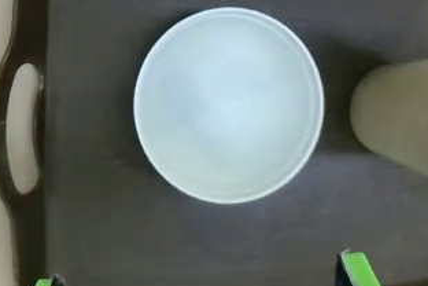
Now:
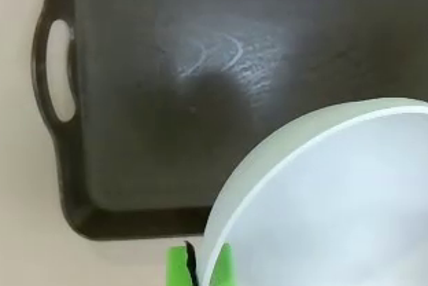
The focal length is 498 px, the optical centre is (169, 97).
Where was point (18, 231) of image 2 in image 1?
out of view
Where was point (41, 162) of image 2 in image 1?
out of view
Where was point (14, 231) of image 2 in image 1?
out of view
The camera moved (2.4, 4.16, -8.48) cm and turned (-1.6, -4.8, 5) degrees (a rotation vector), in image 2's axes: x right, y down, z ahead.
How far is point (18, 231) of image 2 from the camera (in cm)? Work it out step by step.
In image 1: out of view, so can't triangulate
Depth: about 41.2 cm
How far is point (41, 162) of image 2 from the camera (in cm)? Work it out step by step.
In image 1: out of view, so can't triangulate
Depth: about 41.2 cm
